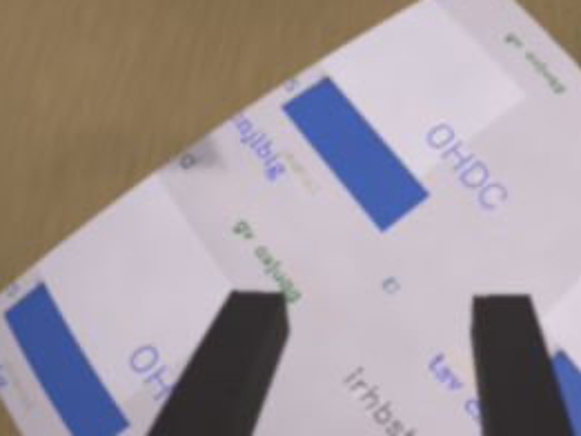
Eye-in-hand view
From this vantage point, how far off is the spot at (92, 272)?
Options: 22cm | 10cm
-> 22cm
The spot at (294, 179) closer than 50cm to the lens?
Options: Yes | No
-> Yes
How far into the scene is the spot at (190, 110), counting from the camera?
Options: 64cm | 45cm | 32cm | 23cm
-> 23cm
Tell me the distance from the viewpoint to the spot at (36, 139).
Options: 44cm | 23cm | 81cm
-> 23cm
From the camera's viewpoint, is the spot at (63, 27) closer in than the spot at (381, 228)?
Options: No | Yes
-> No
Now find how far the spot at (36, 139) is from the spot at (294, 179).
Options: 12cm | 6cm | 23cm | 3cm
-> 12cm
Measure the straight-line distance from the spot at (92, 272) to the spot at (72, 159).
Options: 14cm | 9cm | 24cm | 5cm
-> 5cm
